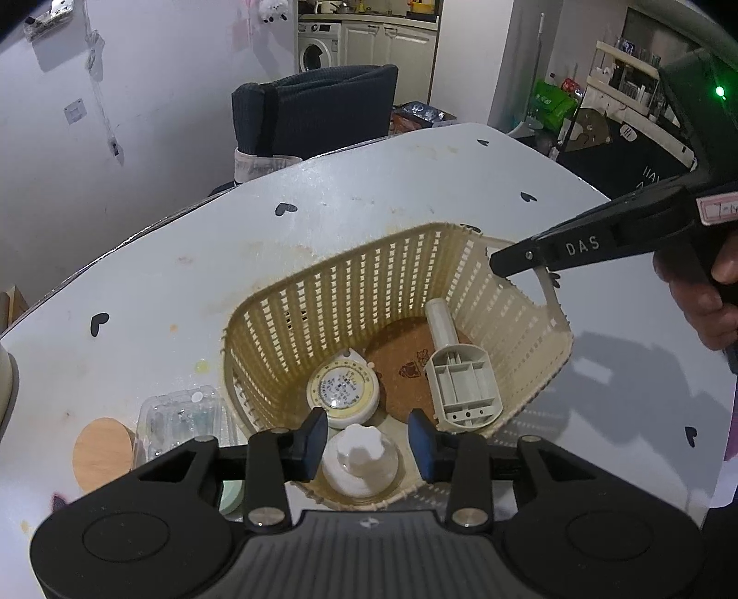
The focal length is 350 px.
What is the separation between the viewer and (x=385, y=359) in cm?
27.0

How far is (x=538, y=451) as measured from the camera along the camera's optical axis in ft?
0.275

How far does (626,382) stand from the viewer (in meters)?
0.279

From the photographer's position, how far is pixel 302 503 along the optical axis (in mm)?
211

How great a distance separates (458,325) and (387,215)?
0.184 meters

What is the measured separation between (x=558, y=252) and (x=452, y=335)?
0.390 ft

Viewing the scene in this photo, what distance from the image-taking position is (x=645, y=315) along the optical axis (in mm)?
334

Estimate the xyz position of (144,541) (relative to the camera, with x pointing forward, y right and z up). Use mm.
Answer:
(45, -41, -38)

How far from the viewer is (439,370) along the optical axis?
0.796 ft

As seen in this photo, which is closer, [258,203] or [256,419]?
[256,419]

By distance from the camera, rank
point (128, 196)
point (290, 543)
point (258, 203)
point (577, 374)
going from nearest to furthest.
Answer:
point (290, 543) → point (577, 374) → point (258, 203) → point (128, 196)

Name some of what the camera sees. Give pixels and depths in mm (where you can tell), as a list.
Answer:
- cork coaster [406,364]: 267 mm
- wooden disc [102,454]: 197 mm
- clear plastic box [180,414]
- round tape measure [344,391]: 240 mm
- cream slatted basket [295,318]: 219 mm

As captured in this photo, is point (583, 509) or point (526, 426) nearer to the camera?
point (583, 509)

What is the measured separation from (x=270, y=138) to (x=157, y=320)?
0.434m

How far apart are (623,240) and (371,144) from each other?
1.609 ft

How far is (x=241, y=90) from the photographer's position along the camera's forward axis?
0.443m

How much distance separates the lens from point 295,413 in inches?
9.77

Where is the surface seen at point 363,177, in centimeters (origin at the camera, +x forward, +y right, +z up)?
(44.2, -0.5, 22.2)
